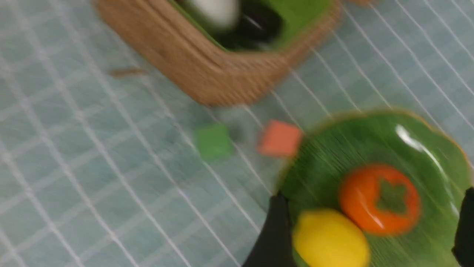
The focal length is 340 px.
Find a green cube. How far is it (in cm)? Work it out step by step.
Position in the image: (213, 141)
Opposite edges: (195, 146), (231, 138)
Apparent size = √((231 - 195)² + (146 - 138)²) = 37 px
Physical size ≈ 4.0 cm
Distance = focal length · physical size / apparent size = 340 · 4.0 / 37 = 36.8 cm
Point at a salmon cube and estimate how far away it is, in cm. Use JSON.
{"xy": [280, 138], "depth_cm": 37.9}
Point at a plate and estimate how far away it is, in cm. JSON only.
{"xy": [425, 148], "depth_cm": 41.3}
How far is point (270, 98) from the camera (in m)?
0.43
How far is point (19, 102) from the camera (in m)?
0.38
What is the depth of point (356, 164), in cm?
42.0
